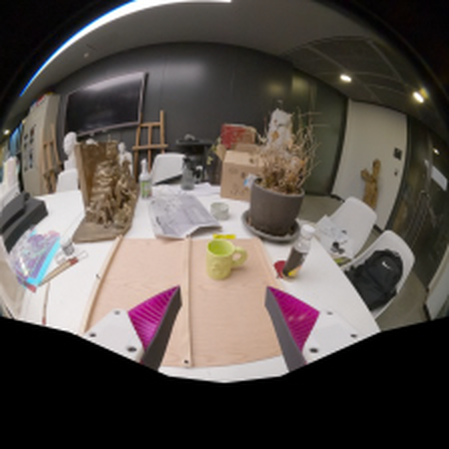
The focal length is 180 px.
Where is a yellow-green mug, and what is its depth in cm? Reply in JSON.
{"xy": [221, 263], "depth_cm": 46.5}
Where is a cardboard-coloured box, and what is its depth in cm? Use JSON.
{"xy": [237, 165], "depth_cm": 91.6}
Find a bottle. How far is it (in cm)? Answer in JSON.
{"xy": [301, 247], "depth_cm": 45.3}
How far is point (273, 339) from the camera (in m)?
0.342
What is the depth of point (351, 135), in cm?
279.6
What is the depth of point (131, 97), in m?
1.664
